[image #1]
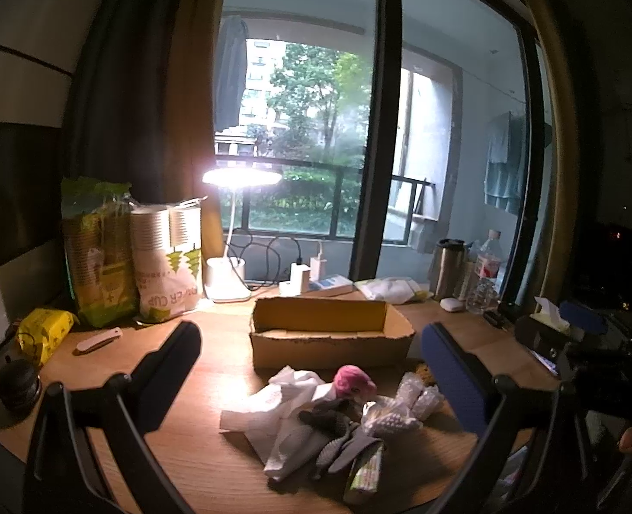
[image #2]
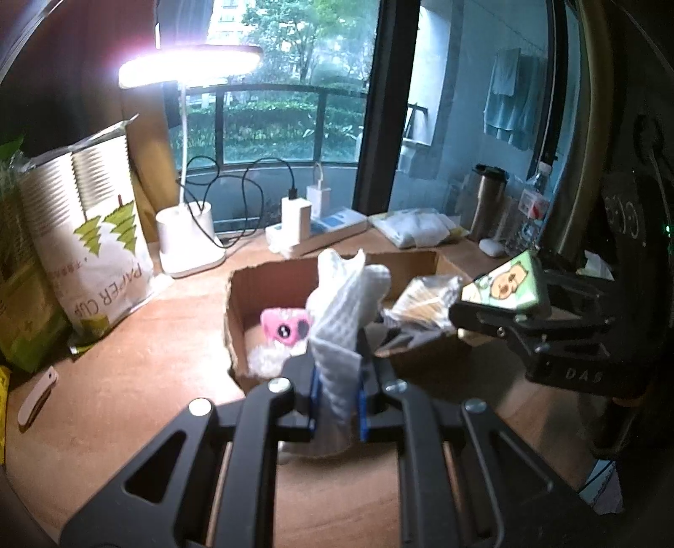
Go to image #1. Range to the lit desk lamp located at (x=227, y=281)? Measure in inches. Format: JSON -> {"answer_in": 23.2}
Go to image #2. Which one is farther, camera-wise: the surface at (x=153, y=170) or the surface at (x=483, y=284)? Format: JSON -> {"answer": "surface at (x=153, y=170)"}
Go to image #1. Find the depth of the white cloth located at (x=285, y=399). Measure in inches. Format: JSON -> {"answer_in": 10.2}
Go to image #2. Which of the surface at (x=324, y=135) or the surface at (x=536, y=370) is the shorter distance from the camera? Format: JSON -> {"answer": "surface at (x=536, y=370)"}
